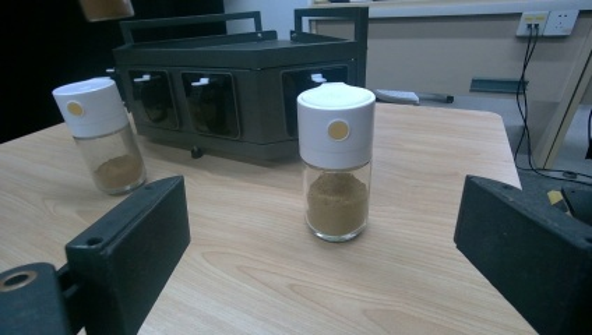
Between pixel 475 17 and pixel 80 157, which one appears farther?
pixel 475 17

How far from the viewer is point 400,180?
1.243 ft

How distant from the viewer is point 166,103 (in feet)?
1.46

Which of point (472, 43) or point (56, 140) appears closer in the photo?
point (56, 140)

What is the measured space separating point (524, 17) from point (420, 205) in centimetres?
148.7

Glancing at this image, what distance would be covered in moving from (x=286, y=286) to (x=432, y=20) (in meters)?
1.62

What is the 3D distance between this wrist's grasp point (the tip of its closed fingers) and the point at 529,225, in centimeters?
6.3

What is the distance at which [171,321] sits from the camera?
0.22m

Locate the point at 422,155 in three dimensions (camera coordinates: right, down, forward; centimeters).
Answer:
(18.1, -1.7, 43.4)

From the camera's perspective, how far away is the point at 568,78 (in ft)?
4.45

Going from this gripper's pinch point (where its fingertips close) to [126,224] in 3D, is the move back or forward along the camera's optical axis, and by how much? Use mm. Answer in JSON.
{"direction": "back", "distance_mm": 46}

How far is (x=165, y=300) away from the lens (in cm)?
24.0

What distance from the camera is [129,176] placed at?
0.38 metres

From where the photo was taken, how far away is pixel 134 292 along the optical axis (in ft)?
0.22

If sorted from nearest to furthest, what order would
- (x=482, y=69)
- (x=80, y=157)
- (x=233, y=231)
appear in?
(x=233, y=231) < (x=80, y=157) < (x=482, y=69)

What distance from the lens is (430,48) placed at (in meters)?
1.54

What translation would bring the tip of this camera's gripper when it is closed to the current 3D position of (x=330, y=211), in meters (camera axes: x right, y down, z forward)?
(0.022, 0.032, 0.157)

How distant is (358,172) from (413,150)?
238 mm

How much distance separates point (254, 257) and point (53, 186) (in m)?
0.33

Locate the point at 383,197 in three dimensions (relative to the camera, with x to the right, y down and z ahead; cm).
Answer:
(10.0, 3.4, 34.9)

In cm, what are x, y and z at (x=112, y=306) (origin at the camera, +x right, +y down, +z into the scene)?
(-3.7, 2.8, 6.1)

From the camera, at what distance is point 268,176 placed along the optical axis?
0.41 m

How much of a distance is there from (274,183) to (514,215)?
0.33 meters

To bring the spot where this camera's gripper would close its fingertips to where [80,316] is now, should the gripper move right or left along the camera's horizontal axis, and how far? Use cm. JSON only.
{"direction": "left", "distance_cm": 5.1}

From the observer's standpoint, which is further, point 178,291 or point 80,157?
point 80,157

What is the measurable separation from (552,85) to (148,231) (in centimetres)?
185.3

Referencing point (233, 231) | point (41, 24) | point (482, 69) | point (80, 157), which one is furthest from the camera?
point (482, 69)
